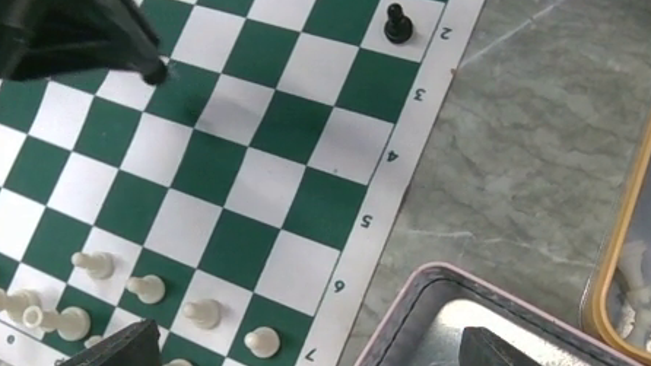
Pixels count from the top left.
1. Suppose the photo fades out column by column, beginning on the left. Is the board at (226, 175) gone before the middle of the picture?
yes
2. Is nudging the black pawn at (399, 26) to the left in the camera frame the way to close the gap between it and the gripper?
yes
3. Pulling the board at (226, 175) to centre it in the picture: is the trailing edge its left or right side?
left
